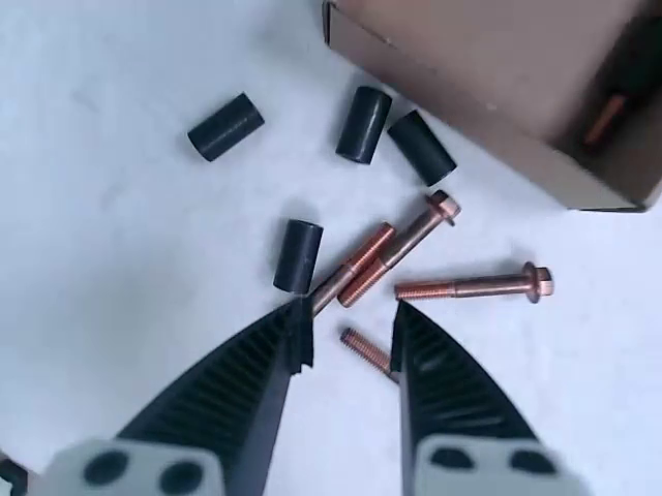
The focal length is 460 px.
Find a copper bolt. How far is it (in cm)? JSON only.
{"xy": [442, 207], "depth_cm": 21.7}
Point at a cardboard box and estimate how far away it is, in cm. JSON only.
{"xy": [511, 71], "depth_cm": 22.6}
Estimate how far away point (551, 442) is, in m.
0.24
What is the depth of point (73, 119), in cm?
23.0
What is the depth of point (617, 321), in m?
0.24
